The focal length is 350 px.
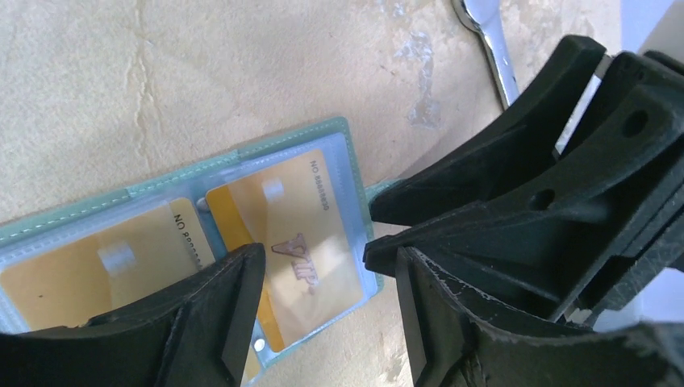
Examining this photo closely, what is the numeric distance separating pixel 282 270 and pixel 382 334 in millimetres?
97

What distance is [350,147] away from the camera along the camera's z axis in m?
0.18

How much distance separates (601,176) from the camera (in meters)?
0.10

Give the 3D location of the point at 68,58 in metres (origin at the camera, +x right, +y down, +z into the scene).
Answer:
(-0.089, -0.044, 0.110)

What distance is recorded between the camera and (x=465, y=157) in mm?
165

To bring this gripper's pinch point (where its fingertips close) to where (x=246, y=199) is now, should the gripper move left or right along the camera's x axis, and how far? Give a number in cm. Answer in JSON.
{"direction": "left", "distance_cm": 3.4}

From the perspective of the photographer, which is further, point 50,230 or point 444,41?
point 444,41

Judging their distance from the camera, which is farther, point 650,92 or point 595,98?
point 595,98

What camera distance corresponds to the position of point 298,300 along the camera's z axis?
0.536 feet

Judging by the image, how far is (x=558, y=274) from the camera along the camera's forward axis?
0.444 ft

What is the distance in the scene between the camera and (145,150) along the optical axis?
126 mm

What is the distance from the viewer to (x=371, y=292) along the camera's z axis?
0.656 ft

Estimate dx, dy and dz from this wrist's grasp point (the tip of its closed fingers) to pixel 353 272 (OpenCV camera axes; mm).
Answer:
(11, 17, 37)

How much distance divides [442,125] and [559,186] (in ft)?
0.39

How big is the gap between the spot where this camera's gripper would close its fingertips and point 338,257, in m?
0.03

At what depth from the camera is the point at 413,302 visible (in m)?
0.12

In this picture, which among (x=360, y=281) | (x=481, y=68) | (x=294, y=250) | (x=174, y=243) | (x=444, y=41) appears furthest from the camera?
(x=481, y=68)

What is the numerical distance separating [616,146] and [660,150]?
0.01 meters

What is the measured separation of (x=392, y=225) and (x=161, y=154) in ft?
0.43

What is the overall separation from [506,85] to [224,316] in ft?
0.81

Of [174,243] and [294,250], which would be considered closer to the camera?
[174,243]

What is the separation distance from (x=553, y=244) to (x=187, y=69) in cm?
15.5

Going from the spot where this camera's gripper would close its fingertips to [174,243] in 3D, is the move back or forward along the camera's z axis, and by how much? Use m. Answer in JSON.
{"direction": "back", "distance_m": 0.022}

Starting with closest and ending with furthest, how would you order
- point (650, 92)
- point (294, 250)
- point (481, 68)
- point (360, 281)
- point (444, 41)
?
point (650, 92) → point (294, 250) → point (360, 281) → point (444, 41) → point (481, 68)

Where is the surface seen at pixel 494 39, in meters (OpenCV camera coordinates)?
(0.102, -0.107, 0.238)

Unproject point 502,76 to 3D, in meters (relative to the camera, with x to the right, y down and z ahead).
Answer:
(0.113, -0.086, 0.251)

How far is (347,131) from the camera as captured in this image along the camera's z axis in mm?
180
